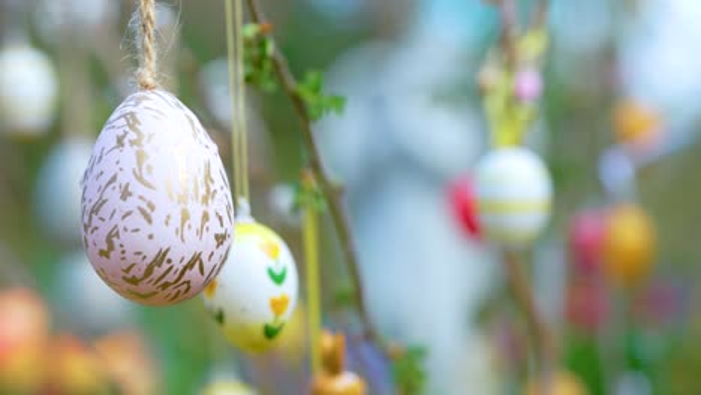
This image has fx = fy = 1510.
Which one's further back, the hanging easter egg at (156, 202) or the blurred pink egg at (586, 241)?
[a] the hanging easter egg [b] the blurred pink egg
b

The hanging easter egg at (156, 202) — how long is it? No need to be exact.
3 inches

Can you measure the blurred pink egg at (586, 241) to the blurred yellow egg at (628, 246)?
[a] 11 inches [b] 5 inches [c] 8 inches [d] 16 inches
b

